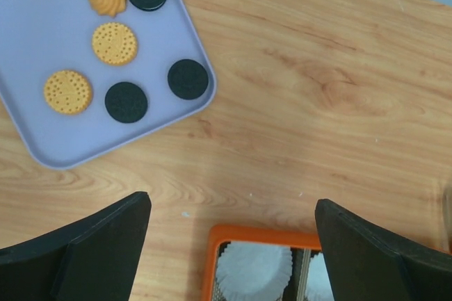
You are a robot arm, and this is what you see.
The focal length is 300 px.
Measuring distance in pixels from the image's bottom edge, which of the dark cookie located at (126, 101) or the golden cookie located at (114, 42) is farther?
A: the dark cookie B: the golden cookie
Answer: B
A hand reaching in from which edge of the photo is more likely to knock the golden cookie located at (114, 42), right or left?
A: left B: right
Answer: A
